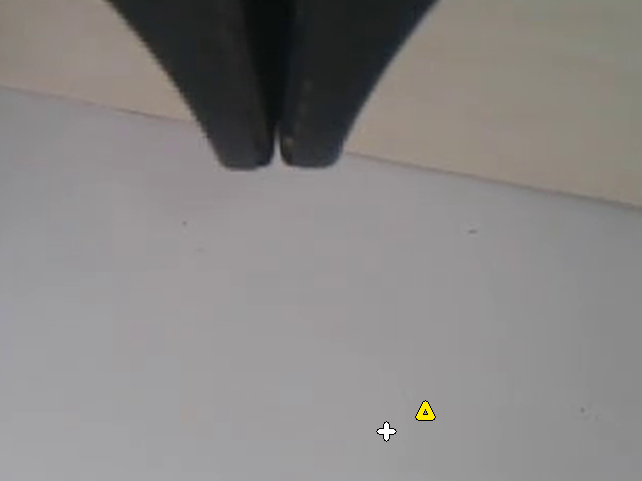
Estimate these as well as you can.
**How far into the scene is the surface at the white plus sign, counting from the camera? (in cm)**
About 67.3 centimeters

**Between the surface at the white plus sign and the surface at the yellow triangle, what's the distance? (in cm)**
About 3.1 centimeters

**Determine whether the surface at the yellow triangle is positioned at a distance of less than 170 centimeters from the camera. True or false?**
True

